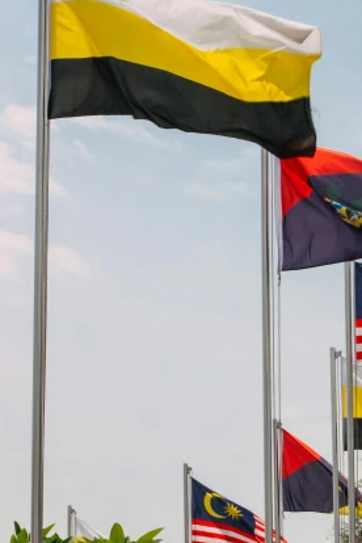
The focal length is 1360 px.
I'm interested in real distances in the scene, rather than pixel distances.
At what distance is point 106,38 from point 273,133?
1395mm

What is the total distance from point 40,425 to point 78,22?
2.76m

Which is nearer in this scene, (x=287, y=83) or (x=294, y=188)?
(x=287, y=83)

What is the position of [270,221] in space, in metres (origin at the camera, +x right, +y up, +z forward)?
(0.85, 0.48, 12.97)

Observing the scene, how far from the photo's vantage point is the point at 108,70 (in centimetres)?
927

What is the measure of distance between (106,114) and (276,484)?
6860 mm

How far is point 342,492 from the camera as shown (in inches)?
864

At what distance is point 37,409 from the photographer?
831cm

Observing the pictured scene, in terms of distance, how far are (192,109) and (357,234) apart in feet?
14.2

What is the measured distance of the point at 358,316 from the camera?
1669cm

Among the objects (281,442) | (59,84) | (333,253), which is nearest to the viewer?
(59,84)

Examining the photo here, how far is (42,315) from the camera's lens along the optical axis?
27.8ft

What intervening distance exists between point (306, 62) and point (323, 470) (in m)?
12.3

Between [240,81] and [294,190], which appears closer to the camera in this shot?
[240,81]

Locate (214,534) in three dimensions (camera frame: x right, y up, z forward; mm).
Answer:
(534, -4226, 21755)

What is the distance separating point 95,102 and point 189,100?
0.74m

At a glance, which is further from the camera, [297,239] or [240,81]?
[297,239]

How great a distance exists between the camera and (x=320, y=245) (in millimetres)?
13489

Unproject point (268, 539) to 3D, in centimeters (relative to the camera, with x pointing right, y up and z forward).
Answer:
(77, -237, 1193)

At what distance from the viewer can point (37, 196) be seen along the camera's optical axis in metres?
8.75

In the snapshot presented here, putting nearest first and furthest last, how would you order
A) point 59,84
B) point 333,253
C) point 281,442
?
point 59,84 < point 333,253 < point 281,442

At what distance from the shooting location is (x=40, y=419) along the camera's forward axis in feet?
27.2

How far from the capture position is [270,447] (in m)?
12.3
